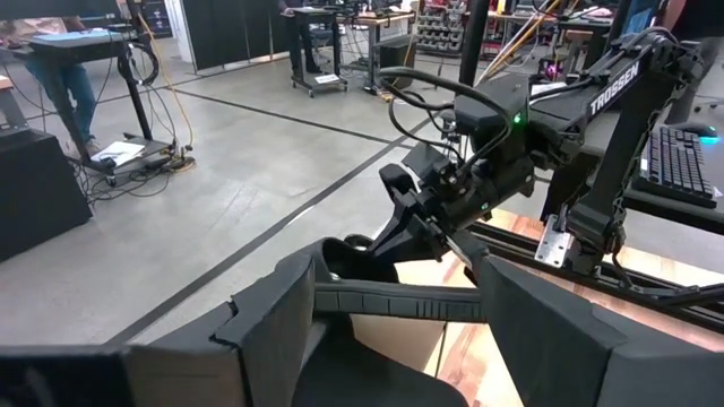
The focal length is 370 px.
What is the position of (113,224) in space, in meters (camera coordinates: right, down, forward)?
(-1.590, 0.113, 2.296)

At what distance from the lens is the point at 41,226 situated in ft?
6.83

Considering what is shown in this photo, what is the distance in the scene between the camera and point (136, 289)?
182.0 cm

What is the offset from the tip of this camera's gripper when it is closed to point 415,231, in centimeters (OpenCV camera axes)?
(4.3, 0.7, 27.4)

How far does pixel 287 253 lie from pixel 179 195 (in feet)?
3.56

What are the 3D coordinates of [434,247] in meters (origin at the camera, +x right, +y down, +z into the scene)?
(0.072, 0.042, 0.380)

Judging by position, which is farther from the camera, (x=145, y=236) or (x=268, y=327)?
(x=145, y=236)

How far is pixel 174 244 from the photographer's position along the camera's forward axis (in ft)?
6.95

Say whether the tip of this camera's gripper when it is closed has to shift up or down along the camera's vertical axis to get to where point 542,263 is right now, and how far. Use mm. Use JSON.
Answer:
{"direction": "down", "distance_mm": 93}

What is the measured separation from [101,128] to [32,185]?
153.1 cm

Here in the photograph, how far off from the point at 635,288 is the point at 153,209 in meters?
2.61

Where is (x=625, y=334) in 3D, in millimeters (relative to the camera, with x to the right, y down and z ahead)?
(44, 22, 61)

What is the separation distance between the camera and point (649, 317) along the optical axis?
60.9 centimetres

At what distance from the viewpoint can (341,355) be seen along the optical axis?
333 millimetres

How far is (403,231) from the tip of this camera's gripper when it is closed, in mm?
293

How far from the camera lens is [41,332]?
1605 millimetres

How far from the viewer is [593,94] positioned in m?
0.42

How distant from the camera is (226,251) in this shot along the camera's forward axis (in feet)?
6.78

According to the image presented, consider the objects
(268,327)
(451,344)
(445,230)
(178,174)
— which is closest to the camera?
(268,327)

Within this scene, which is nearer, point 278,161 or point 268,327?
point 268,327

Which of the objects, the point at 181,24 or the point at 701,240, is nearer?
the point at 701,240

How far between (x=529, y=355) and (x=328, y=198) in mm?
2468

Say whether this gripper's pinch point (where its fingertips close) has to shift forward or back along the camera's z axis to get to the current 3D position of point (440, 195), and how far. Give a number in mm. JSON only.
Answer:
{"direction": "forward", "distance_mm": 264}

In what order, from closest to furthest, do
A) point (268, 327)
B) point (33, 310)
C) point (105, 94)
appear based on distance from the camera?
point (268, 327) → point (33, 310) → point (105, 94)

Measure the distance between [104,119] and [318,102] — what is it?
2.13 meters

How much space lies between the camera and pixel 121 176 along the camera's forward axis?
2.71m

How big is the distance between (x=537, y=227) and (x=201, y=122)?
3.70 metres
